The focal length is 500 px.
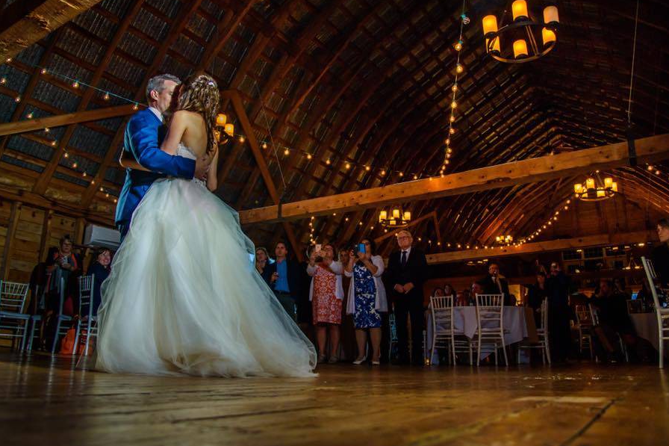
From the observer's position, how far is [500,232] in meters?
18.5

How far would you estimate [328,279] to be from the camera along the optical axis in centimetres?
566

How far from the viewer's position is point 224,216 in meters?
2.44

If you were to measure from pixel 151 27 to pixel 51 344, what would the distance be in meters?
4.92

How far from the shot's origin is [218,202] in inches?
96.4

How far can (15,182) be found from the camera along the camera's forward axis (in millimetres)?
7938

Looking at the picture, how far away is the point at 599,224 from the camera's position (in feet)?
59.9

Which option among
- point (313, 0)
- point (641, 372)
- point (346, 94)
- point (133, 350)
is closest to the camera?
point (133, 350)

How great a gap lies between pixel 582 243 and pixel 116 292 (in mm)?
15478

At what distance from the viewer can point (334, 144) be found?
37.9 ft

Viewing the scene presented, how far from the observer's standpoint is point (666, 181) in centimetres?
1435

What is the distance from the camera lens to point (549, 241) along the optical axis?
1497cm

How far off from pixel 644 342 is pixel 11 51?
825 cm

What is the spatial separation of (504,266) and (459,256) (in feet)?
10.5

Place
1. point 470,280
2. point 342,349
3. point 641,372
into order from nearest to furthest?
point 641,372 < point 342,349 < point 470,280

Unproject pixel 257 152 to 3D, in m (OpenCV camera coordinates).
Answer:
(-1.51, -1.39, 9.86)

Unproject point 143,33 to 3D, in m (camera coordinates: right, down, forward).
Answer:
(-2.95, -2.94, 7.75)

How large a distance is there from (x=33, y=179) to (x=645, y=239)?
15488mm

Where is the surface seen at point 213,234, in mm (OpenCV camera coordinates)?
(-563, 55, 2327)

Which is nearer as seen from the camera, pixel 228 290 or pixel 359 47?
pixel 228 290

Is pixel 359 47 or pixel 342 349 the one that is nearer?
pixel 342 349

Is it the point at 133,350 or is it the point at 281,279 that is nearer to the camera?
the point at 133,350

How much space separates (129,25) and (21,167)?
9.39 ft
